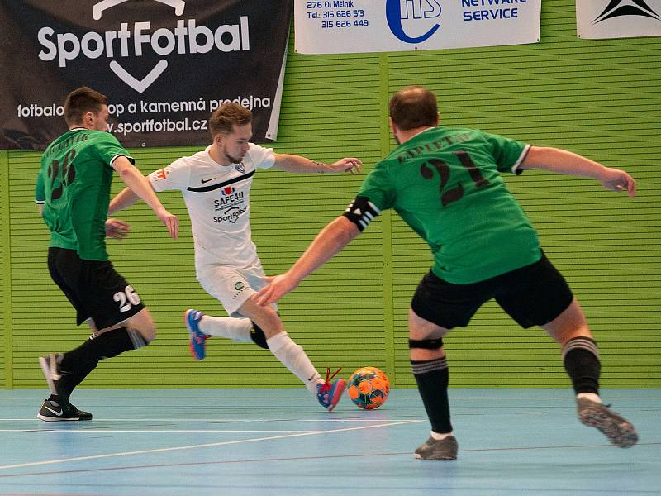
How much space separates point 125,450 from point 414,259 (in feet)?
29.6

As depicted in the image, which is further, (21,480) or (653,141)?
(653,141)

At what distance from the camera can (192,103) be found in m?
21.4

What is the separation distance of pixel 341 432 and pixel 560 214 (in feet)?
23.2

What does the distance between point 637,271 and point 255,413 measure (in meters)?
4.76

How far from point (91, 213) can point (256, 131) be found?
543 centimetres

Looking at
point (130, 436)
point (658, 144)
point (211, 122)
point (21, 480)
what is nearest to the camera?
point (21, 480)

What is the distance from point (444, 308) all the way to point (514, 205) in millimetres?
557

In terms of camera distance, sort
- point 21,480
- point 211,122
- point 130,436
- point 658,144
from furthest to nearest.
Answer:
point 658,144
point 211,122
point 130,436
point 21,480

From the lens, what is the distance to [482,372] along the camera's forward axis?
20.4 meters

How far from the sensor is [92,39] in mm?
21875

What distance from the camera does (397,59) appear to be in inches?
817

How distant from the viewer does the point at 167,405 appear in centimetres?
1811

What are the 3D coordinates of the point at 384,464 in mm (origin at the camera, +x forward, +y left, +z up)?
(10375, -246, -981)

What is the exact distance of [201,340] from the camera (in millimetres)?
18562

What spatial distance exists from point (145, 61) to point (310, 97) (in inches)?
65.9

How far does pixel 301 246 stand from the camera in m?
21.1

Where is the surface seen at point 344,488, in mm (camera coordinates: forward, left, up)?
(8883, -56, -933)

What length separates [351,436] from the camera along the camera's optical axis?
1295 cm

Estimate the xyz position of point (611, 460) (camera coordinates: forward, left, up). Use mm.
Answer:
(10172, -1252, -947)

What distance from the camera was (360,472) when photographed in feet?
32.3

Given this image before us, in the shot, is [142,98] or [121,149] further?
[142,98]
